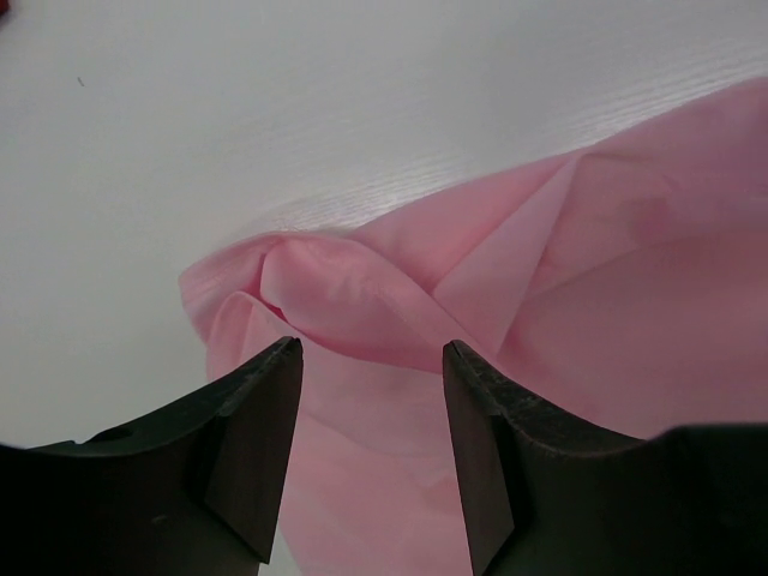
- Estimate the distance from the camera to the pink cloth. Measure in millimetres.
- about 230 mm
